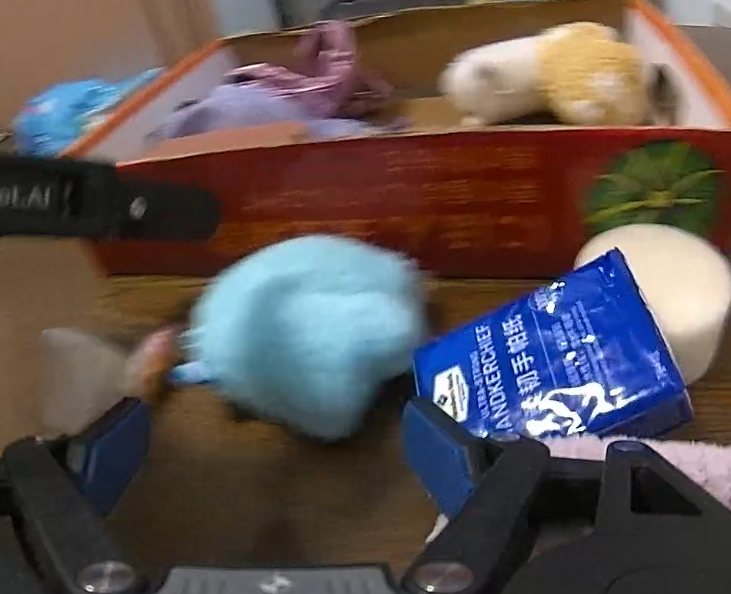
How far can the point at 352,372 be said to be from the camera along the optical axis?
0.616ft

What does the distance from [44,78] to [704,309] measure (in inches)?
25.52

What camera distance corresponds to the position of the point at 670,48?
26.4cm

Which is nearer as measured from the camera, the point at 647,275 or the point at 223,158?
the point at 647,275

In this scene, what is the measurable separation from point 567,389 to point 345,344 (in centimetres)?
7.4

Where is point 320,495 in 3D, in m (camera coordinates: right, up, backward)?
(-0.014, -0.066, -0.182)

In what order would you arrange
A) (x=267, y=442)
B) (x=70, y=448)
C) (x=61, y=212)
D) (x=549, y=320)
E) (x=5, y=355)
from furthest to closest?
(x=5, y=355)
(x=267, y=442)
(x=549, y=320)
(x=61, y=212)
(x=70, y=448)

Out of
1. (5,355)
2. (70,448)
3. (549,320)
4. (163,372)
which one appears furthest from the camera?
(5,355)

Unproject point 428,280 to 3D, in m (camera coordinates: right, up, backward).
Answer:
(0.029, 0.007, -0.257)

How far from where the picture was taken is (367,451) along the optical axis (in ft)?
0.633

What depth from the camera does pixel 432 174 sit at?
0.222 metres

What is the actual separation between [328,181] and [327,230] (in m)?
0.027

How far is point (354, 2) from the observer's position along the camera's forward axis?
14.033ft

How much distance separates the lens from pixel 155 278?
30.0cm

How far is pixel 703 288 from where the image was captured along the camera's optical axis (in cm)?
17.7

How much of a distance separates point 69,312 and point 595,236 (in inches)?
10.64

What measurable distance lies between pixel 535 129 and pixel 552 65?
0.151 meters

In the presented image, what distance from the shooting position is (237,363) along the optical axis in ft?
0.643

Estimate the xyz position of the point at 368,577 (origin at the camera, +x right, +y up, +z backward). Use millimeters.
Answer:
(1, -29, -55)

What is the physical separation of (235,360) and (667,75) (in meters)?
0.271

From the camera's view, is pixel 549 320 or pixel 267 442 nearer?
pixel 549 320

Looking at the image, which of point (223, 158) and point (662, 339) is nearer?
point (662, 339)

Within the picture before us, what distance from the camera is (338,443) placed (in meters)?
0.197
